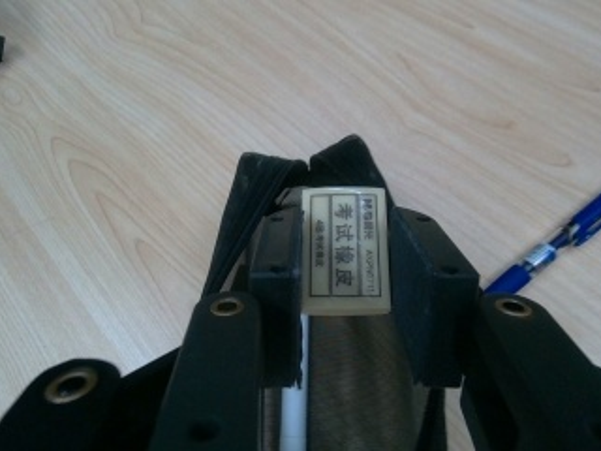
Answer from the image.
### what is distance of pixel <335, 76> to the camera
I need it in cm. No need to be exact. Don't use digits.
thirty centimetres

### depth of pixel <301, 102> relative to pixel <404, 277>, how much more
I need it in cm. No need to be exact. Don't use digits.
twenty centimetres

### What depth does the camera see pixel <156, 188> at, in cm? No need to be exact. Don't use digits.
twenty-seven centimetres

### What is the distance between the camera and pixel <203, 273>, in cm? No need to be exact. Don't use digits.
twenty-four centimetres

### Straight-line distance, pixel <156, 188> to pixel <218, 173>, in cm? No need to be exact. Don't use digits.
four centimetres

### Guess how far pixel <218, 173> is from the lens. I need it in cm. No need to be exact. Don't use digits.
twenty-seven centimetres

